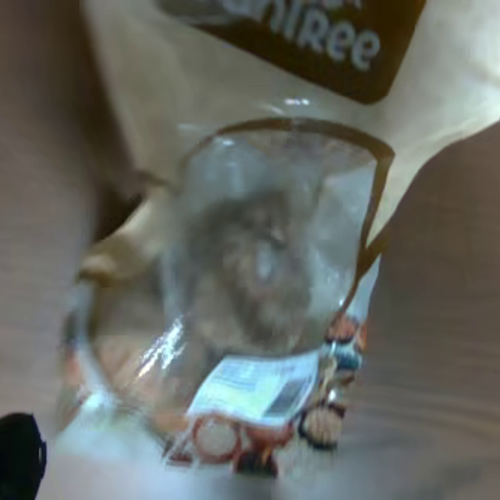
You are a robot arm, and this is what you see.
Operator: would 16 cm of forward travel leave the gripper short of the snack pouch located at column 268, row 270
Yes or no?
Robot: no
